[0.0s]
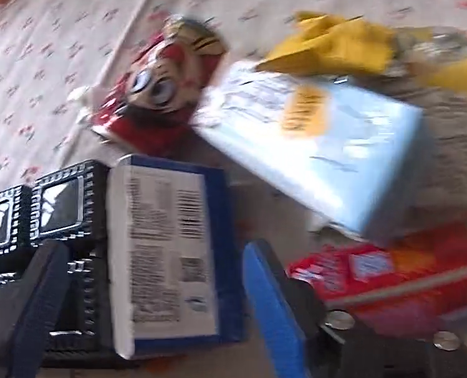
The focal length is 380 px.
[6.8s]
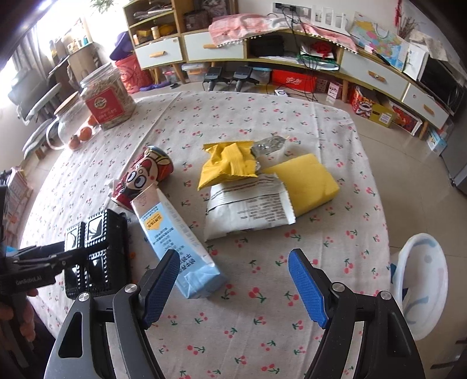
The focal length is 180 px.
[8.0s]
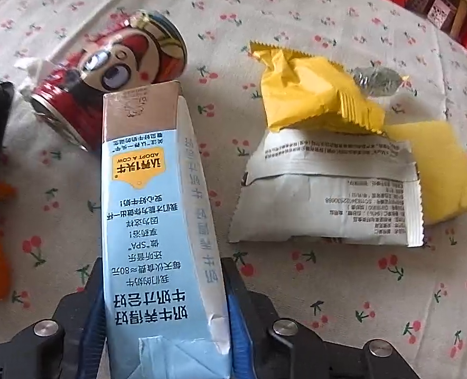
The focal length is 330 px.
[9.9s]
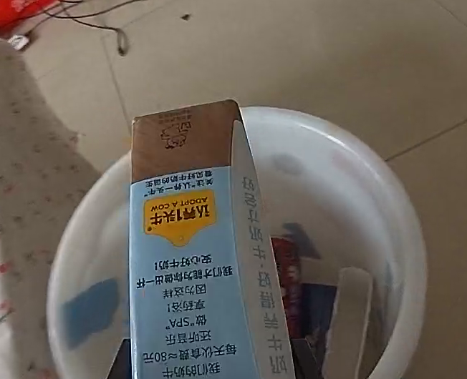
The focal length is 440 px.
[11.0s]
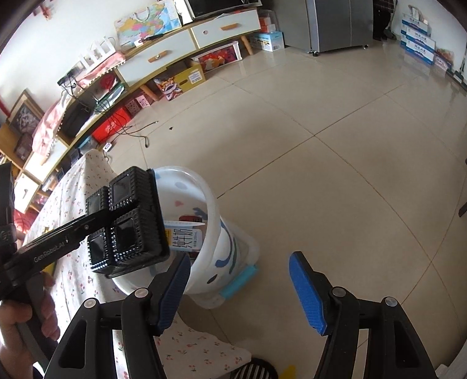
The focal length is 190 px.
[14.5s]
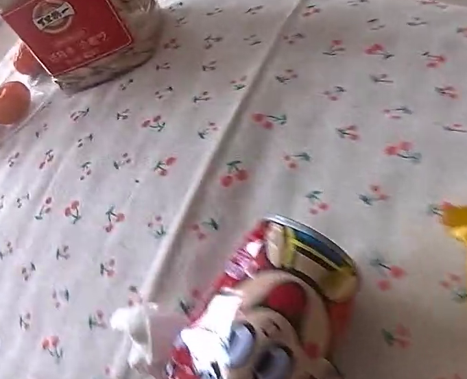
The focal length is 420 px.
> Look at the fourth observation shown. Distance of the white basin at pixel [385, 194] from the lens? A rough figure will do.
Maybe 20 cm.
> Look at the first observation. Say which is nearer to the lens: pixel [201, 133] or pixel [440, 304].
I'd say pixel [440, 304].
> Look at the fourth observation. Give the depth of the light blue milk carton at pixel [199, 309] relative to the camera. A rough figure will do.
It's roughly 10 cm from the lens.
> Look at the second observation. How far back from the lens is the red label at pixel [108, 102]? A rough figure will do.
27 cm from the camera.
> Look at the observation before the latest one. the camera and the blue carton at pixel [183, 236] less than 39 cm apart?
yes
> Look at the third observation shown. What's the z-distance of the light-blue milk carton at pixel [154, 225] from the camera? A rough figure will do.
I'd say 10 cm.
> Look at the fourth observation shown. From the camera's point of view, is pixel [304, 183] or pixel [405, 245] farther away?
Pixel [304, 183].
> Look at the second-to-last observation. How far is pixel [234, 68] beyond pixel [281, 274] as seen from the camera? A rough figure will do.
About 65 cm further away.
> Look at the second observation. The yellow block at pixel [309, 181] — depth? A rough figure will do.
The camera is 19 cm from the yellow block at pixel [309, 181].
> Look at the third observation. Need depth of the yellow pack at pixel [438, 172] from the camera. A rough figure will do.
17 cm.
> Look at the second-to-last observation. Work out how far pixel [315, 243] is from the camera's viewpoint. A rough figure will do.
46 cm.
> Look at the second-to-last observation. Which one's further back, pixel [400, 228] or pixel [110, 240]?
That's pixel [400, 228].
